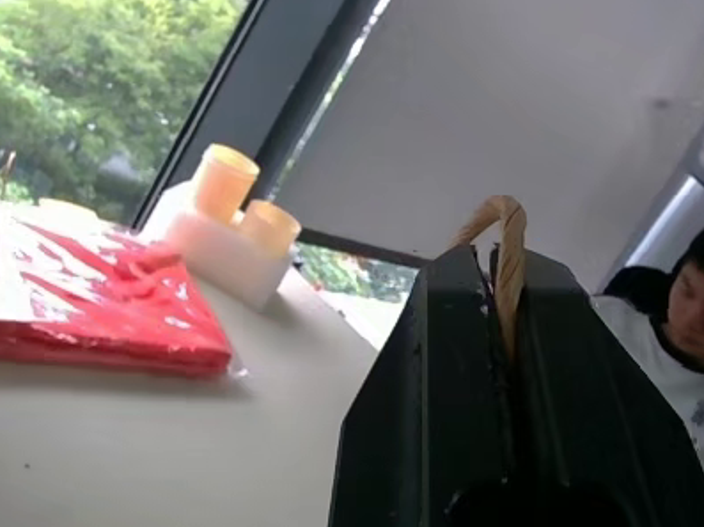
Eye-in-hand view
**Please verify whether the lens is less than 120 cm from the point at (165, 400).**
yes

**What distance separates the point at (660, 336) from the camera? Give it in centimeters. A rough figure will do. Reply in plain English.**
Relative to the camera, the point at (660, 336) sits at a depth of 98 cm.

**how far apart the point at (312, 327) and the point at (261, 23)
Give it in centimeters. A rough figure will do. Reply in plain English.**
The estimated distance from the point at (261, 23) to the point at (312, 327) is 56 cm.

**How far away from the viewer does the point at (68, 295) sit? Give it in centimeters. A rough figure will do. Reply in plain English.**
Along the camera's viewing axis, the point at (68, 295) is 53 cm out.

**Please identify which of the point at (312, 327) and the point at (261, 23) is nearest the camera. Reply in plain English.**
From the camera's viewpoint, the closer of the point at (312, 327) and the point at (261, 23) is the point at (312, 327).

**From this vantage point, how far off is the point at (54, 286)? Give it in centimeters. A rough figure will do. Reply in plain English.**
In camera coordinates, the point at (54, 286) has a depth of 53 cm.

